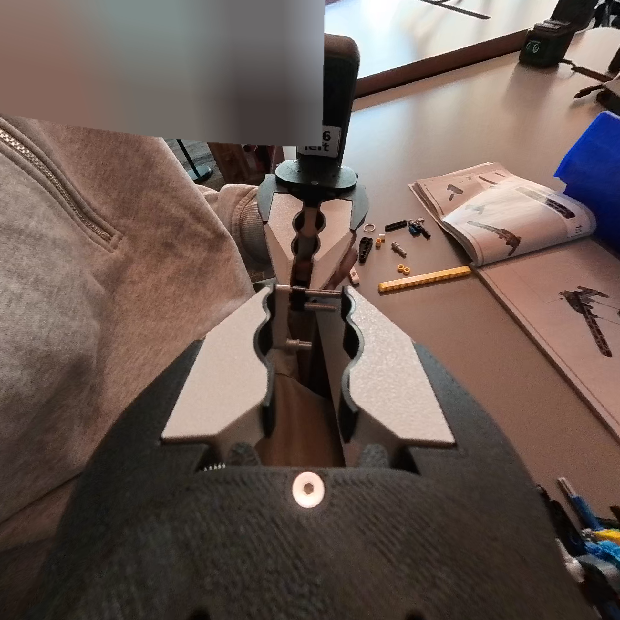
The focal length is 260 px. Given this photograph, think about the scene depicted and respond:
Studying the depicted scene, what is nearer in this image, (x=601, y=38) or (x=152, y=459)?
(x=152, y=459)

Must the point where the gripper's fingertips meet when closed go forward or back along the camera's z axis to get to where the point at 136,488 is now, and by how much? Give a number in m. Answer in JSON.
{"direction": "back", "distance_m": 0.099}

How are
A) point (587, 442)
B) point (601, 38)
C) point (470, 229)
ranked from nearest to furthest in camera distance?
point (587, 442), point (470, 229), point (601, 38)

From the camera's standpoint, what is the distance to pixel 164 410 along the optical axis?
0.225 ft

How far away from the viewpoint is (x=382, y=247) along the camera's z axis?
348 mm

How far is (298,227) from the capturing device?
0.676 ft

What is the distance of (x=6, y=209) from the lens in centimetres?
14.8

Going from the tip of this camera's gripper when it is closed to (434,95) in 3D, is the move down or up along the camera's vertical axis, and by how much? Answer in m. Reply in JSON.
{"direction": "up", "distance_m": 0.449}

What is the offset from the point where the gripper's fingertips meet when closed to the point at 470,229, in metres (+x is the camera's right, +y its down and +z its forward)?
(0.190, -0.081, 0.156)

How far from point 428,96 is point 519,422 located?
659 millimetres

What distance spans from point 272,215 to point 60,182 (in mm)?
155

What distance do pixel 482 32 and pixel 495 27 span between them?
1.47 inches

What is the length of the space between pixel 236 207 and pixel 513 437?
0.36 m

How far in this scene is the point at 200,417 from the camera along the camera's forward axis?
0.07 m

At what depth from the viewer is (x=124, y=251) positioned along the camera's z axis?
0.742 feet

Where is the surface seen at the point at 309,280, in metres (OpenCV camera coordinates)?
(-0.001, -0.018, 0.162)

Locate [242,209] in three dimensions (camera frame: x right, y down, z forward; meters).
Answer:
(-0.082, -0.123, 0.318)

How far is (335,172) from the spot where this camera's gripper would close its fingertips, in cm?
13.5

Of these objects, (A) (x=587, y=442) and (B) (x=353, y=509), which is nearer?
(B) (x=353, y=509)

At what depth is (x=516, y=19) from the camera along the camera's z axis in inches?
24.94

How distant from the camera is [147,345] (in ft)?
0.71

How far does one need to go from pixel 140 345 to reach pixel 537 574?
24.9 cm

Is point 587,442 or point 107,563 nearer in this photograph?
point 107,563

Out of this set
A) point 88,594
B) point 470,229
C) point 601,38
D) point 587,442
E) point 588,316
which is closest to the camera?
point 88,594

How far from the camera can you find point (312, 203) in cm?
22.5

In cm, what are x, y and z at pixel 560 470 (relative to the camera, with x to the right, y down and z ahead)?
(18.5, 11.8, 19.2)

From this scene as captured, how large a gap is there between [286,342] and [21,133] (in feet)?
0.71
